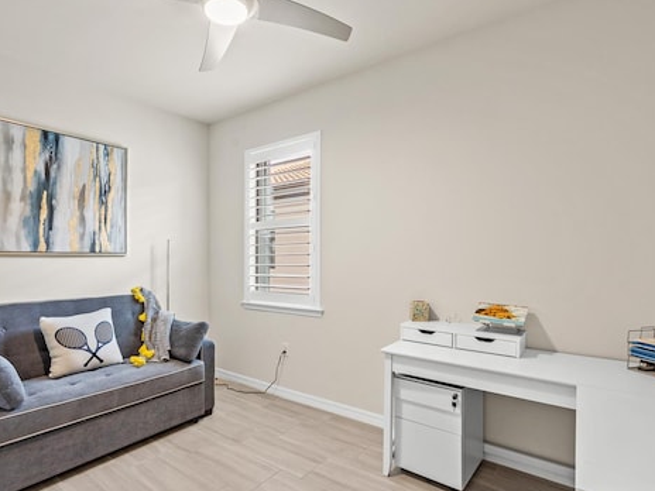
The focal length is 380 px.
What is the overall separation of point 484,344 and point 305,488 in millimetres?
1225

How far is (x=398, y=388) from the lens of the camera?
2.16 m

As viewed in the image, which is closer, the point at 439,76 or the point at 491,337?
the point at 491,337

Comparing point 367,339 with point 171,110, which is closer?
point 367,339

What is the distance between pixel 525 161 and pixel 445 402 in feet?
4.70

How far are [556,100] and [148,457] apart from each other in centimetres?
314

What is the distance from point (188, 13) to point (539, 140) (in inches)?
83.4

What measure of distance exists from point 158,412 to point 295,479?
3.38 ft

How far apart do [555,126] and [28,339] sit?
11.3ft

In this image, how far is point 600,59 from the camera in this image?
2.15m

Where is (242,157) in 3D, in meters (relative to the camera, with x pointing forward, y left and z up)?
(3.69, 0.85, 0.86)

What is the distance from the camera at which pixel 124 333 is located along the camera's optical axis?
9.28 feet

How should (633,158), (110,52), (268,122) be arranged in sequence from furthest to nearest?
1. (268,122)
2. (110,52)
3. (633,158)

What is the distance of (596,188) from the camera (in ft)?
7.01

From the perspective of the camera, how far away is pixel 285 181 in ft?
11.1

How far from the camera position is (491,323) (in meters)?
2.21

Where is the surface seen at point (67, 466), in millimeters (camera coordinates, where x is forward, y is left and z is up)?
(1920, 1446, -1225)

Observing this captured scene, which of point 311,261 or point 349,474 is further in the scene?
point 311,261

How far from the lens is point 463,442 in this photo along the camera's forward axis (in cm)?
200

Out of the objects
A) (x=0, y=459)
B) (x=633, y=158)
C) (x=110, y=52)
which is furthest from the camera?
(x=110, y=52)

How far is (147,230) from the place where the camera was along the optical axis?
3370 millimetres

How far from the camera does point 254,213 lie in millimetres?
3614

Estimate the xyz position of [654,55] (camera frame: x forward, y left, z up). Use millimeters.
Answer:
(2034, -1549, 904)
